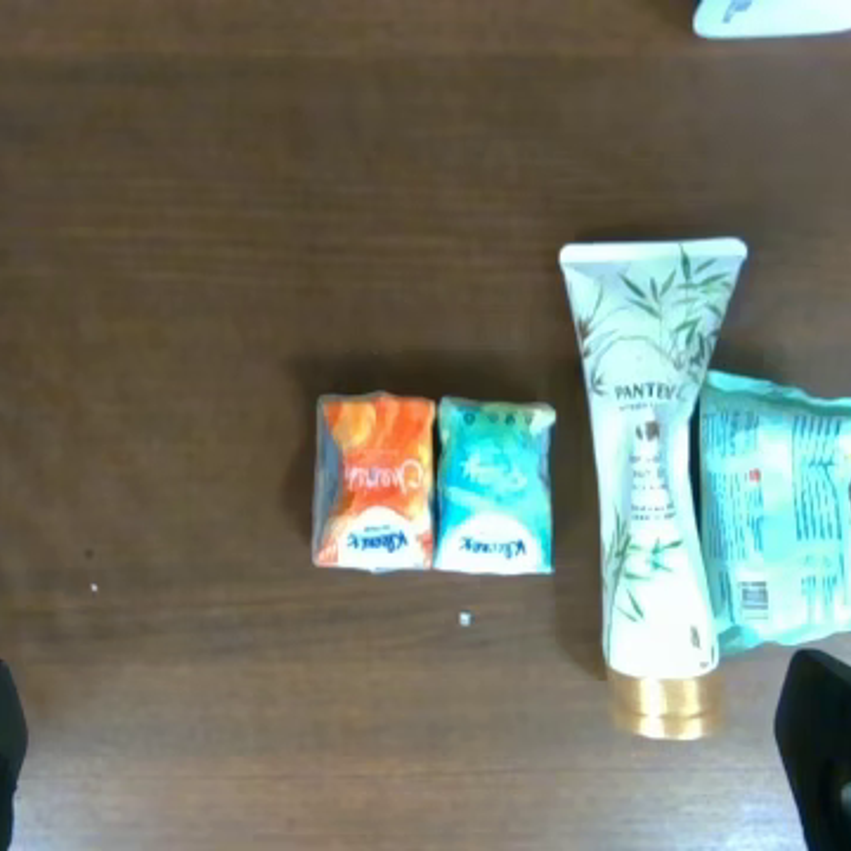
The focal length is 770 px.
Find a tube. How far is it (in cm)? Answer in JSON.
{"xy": [648, 287], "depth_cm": 32.2}
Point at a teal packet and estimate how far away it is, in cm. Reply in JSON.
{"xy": [495, 433], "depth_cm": 32.5}
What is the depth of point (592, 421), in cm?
32.6
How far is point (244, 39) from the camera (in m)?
0.346
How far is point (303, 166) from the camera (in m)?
0.349
